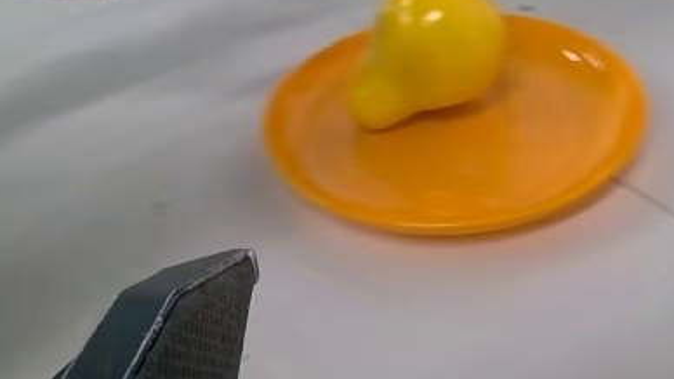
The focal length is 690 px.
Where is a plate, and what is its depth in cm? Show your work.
Pixel: (504, 160)
Endpoints: (268, 149), (646, 107)
Size in the image = √((646 - 268)² + (149 - 107)²) = 380 px
Physical size ≈ 18.9 cm
Depth = focal length × physical size / size in the image = 690 × 18.9 / 380 = 34.3 cm
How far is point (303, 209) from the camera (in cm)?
33.8
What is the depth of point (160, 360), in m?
0.069
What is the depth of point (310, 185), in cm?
32.9
